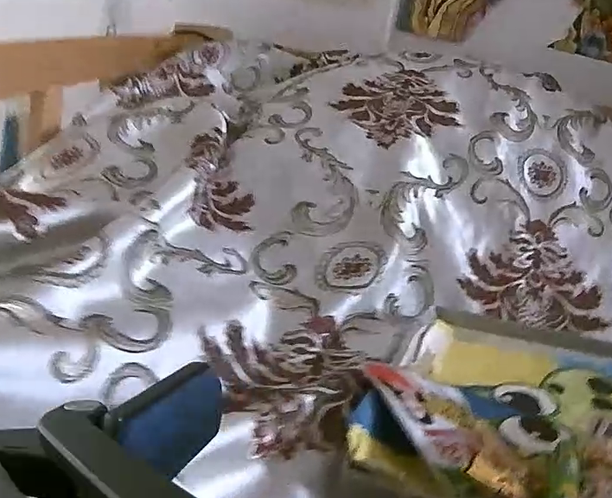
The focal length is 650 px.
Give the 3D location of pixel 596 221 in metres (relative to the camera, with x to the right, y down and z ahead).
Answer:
(0.332, -0.030, 0.689)

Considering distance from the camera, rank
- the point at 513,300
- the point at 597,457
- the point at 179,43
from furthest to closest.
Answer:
1. the point at 179,43
2. the point at 513,300
3. the point at 597,457

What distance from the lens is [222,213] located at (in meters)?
0.654

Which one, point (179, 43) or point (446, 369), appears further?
point (179, 43)

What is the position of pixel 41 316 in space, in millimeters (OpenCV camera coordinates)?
(-148, 38, 337)

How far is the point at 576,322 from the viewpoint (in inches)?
23.74

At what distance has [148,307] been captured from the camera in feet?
1.358

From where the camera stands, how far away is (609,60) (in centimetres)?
109.5

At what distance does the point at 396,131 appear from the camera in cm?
73.9

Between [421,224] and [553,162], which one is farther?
[553,162]

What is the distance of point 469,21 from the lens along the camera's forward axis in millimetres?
1116

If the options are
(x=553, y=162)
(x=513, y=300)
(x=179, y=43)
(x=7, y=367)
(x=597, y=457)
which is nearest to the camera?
(x=7, y=367)

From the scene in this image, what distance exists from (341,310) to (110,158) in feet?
0.916

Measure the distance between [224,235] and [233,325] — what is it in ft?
0.541

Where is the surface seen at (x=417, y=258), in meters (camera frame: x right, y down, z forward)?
(0.107, 0.010, 0.619)

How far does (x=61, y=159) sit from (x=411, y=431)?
440mm

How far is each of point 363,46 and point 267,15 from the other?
0.631ft

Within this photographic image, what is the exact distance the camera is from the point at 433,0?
111.4 cm

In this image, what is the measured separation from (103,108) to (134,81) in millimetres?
90

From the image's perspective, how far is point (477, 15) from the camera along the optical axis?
111.1cm

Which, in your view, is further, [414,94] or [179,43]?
[179,43]

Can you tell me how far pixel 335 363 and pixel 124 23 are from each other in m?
0.977

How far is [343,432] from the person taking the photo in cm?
40.2
